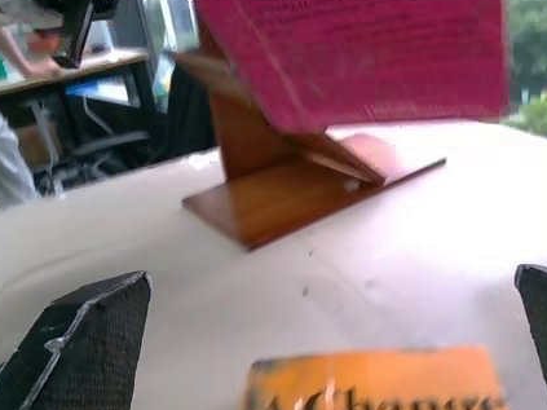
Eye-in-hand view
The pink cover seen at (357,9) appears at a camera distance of 0.268 m.
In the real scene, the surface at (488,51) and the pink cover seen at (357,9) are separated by 0.069 m, point to point.
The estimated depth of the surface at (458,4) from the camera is 0.244 m.
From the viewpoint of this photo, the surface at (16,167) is 1.260 m away.
